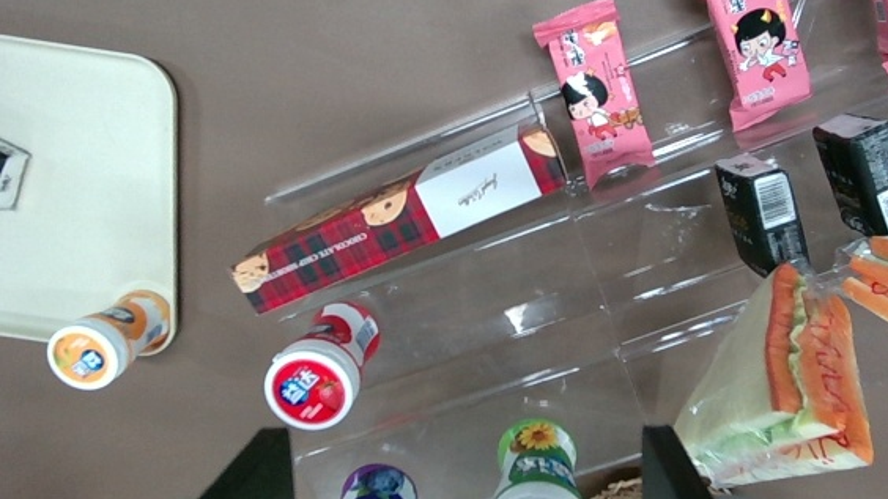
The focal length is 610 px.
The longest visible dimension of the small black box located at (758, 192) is 7.1 cm.
